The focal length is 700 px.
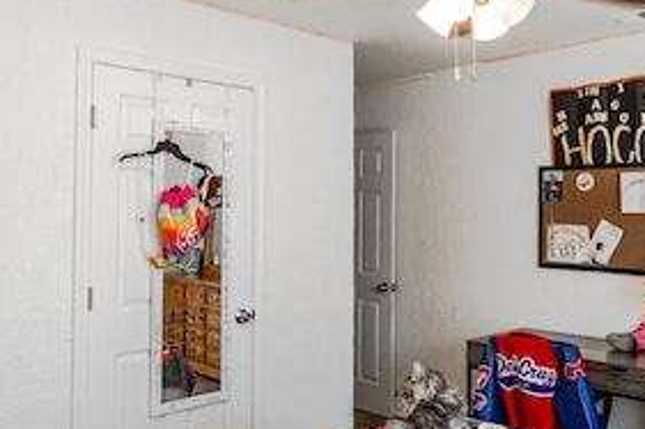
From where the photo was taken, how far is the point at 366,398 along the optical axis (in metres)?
5.11

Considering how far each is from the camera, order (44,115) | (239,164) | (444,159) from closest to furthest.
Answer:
(44,115), (239,164), (444,159)

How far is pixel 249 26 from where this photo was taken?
363 centimetres

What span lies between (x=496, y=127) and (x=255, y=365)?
6.70ft

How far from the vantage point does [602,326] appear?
3.62 meters

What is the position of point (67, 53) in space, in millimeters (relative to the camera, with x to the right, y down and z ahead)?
(-1019, -638, 3079)

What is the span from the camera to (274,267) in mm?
3637

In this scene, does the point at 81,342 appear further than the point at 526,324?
No

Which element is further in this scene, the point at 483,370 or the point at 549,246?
the point at 549,246

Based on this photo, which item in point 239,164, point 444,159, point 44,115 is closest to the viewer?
point 44,115

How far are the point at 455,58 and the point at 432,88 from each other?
17.3 inches

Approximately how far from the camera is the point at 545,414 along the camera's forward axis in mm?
2911

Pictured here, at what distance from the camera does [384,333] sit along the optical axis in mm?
4978

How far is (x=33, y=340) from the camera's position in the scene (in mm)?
2925

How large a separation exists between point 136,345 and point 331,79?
5.79ft

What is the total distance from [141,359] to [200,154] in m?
0.98

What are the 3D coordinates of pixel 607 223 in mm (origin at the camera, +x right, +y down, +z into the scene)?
(1546, 49, 3644)

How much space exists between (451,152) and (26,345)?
275cm

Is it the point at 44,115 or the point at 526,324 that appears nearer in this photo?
the point at 44,115

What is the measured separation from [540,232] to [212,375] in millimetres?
2005

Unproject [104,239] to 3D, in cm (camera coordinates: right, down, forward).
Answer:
(-92, 12, 312)

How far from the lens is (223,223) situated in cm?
347

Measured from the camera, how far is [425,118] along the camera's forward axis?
4.71m
